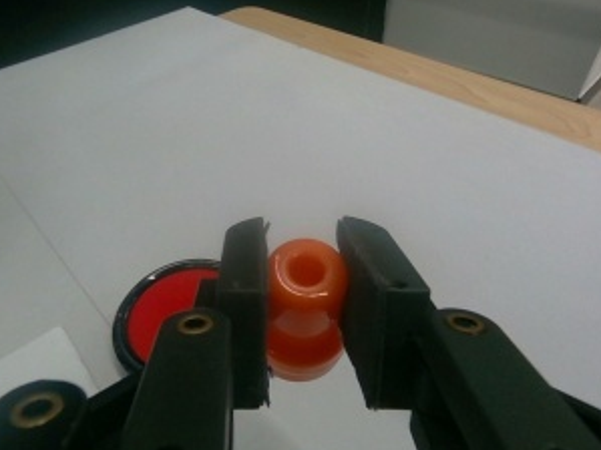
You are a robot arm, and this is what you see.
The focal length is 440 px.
Tell me the distance between the camera and the point at (344, 87). A rough figure will do. Answer: 15 inches
The point at (487, 292) further away than the orange stamp at (304, 308)? (Y/N) Answer: Y
Pick the nearer of the point at (469, 406) and the point at (449, 71). Answer: The point at (469, 406)
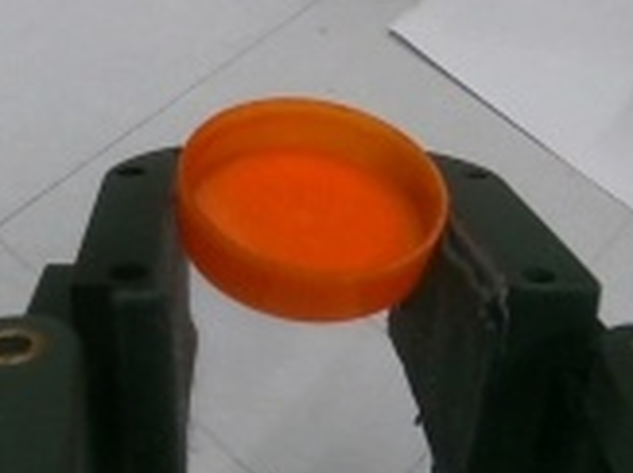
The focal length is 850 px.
Tell me the distance between the camera and the point at (99, 401). A rough figure will do. Answer: 3 inches
The point at (13, 412) further away than the point at (79, 184)? (Y/N) Answer: N
Pick the nearer of the point at (553, 393) and the point at (60, 195). Answer: The point at (553, 393)
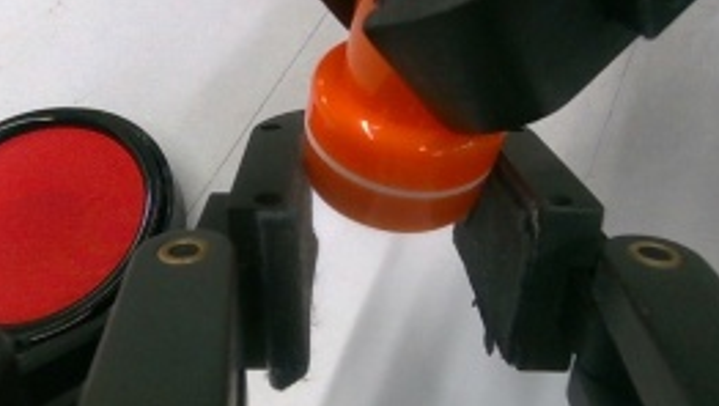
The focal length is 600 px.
Tell me the distance between the camera and the orange stamp at (388, 152). A rough figure will do. Answer: 3 inches
The point at (374, 303) further away than the point at (670, 69)? (Y/N) Answer: N
Pick the nearer of the point at (146, 42) and the point at (26, 248). Answer: The point at (26, 248)
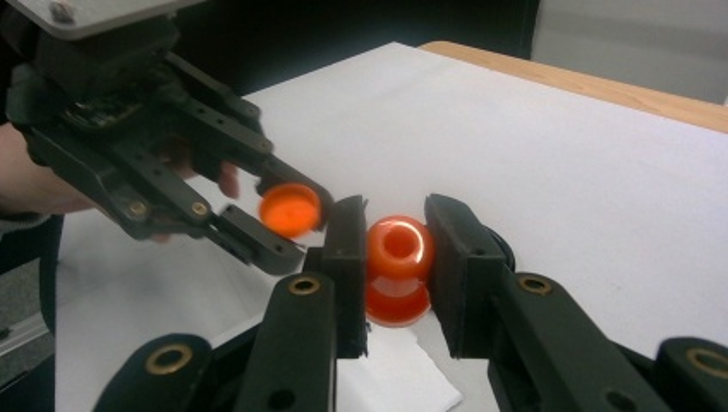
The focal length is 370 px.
Tell me the distance between the camera and the bottle at (395, 268). A rough figure will do. Answer: 4 inches
The point at (318, 301) further away than the point at (232, 193)? (Y/N) Answer: N
Pick the nearer of the point at (423, 349) and the point at (390, 308). Answer: The point at (390, 308)
